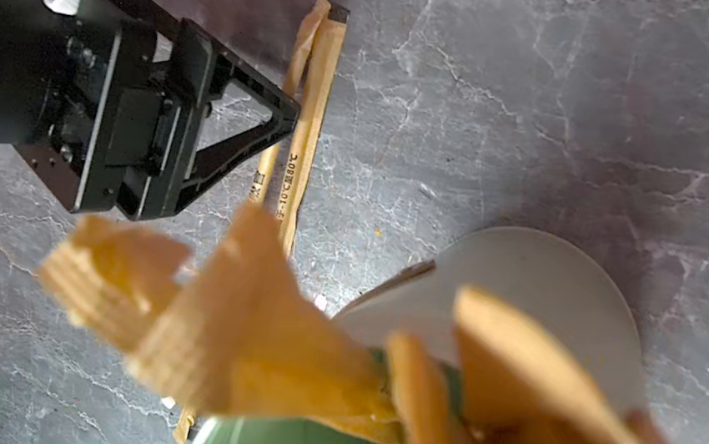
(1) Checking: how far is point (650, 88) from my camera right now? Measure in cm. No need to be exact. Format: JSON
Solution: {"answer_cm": 22}
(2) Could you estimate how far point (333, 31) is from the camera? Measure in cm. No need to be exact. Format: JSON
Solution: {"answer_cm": 27}
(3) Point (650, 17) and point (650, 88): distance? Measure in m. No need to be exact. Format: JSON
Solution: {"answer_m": 0.03}
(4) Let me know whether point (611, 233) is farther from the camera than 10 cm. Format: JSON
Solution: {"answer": true}
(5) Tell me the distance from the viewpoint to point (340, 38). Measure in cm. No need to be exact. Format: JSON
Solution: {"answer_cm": 27}
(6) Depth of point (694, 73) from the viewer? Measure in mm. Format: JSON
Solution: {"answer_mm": 210}
